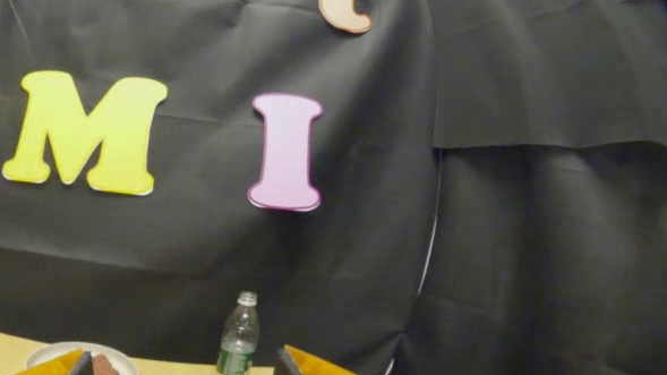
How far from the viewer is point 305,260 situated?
92.3 cm

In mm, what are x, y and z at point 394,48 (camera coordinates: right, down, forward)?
(234, -488, 1086)

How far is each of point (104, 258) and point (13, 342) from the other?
310mm

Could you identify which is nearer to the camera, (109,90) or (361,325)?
(109,90)

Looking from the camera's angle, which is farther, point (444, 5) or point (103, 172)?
point (444, 5)

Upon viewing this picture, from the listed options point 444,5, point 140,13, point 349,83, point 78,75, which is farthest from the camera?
point 444,5

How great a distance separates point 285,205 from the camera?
2.947 feet

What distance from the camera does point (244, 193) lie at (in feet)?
2.793

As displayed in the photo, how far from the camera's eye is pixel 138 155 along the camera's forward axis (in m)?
0.746

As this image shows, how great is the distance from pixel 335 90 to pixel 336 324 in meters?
0.724

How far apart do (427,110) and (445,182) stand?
25.2 cm

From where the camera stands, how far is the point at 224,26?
868 mm

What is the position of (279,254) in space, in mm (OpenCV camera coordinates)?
(-131, 188, 889)

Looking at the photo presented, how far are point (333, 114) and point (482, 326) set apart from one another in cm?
73.8

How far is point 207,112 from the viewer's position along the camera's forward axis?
2.744ft

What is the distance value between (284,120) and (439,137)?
1.644 ft

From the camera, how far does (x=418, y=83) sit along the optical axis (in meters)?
1.110

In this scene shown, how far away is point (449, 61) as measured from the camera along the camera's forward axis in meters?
1.091

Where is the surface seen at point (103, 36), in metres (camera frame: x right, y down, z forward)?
(-0.520, -0.448, 0.703)

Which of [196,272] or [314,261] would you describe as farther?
[314,261]

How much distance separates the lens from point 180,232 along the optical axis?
0.773 metres

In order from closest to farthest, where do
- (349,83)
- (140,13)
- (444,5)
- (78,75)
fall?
(78,75) < (140,13) < (349,83) < (444,5)

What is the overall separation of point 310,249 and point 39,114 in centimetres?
77.6
